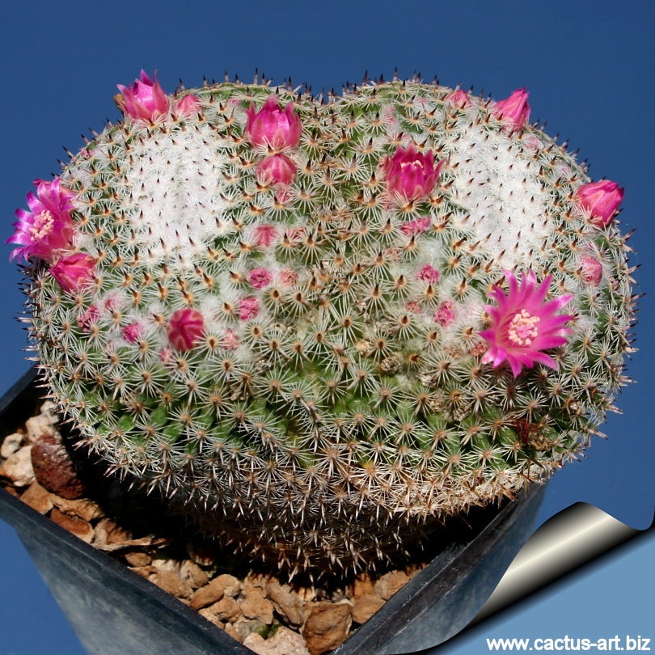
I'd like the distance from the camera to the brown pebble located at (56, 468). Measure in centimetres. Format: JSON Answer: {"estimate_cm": 26.6}
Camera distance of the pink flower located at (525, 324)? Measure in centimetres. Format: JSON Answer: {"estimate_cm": 19.7}
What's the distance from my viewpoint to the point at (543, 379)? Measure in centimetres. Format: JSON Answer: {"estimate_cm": 20.7}
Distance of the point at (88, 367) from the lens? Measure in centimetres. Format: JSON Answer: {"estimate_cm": 21.0}
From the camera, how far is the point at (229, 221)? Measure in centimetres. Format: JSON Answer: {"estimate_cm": 20.3}
